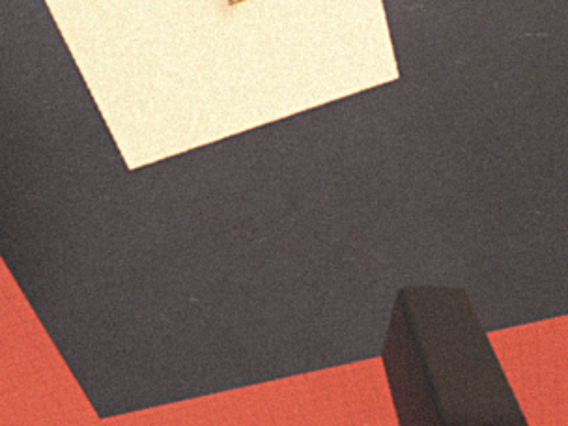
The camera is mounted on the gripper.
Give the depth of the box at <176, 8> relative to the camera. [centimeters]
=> Roughly 38 cm.
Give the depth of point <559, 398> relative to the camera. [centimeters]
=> Roughly 207 cm.
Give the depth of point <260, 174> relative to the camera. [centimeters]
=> Roughly 53 cm.
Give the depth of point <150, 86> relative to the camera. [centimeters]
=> Roughly 40 cm.
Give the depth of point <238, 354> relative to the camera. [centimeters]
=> Roughly 63 cm.
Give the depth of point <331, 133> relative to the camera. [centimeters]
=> Roughly 51 cm.
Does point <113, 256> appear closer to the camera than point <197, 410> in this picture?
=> Yes.
